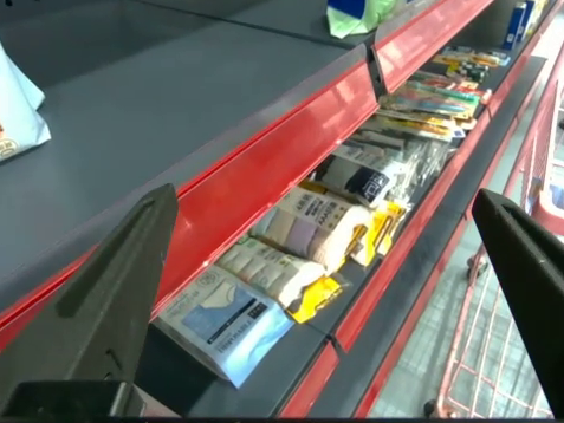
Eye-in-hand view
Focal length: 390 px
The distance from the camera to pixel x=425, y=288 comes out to 107.7 cm.
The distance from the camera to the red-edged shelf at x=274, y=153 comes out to 22.4 cm.
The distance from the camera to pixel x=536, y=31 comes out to 146.4 cm.
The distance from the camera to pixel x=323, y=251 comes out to 62.8 cm.
